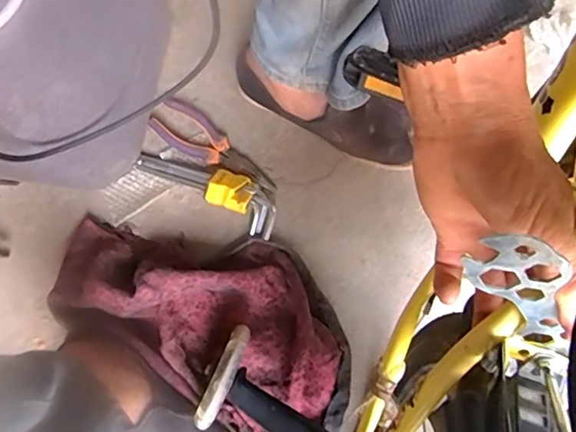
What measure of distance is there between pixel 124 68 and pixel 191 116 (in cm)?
13.2

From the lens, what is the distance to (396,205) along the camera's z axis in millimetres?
650

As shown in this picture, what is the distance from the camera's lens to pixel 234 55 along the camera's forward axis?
0.705m

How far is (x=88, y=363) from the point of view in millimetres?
507

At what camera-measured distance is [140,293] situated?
0.548m

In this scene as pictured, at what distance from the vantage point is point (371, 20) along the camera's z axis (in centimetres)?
45.6

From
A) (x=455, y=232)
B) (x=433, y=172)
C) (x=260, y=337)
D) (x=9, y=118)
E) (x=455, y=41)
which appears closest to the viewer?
(x=455, y=41)

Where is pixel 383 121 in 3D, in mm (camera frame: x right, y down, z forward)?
(116, -116, 625)

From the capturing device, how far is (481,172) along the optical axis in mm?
248

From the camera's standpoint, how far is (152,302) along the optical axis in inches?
21.87

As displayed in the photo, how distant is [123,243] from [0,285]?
0.555 ft

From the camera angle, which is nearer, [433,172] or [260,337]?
[433,172]

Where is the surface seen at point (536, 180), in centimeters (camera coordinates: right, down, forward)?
(11.6, -1.7, 23.8)

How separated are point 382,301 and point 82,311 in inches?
13.78

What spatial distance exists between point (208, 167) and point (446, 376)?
426mm

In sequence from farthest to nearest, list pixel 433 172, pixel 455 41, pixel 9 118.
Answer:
pixel 9 118
pixel 433 172
pixel 455 41

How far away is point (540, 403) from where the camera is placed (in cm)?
29.0

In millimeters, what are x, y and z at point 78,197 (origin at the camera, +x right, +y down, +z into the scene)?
(-272, -24, 678)

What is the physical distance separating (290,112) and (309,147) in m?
0.069

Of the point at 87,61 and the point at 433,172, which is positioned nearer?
the point at 433,172

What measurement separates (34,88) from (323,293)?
0.377 meters

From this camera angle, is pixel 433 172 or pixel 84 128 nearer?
pixel 433 172

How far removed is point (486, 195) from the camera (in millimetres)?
248
